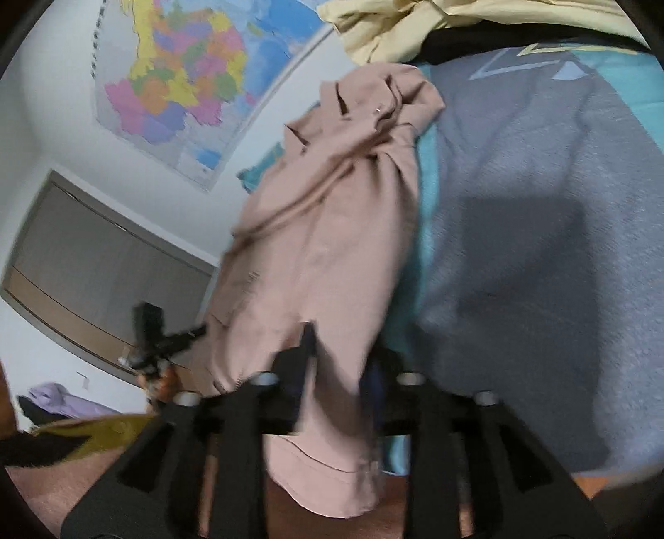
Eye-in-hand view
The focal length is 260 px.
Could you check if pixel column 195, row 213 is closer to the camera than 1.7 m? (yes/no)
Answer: yes
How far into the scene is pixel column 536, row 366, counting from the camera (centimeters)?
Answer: approx. 7.8 cm
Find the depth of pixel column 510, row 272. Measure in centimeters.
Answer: approx. 10.7 cm
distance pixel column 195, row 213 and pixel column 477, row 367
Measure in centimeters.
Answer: approx. 124.4 cm
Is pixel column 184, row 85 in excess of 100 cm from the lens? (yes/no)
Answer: no
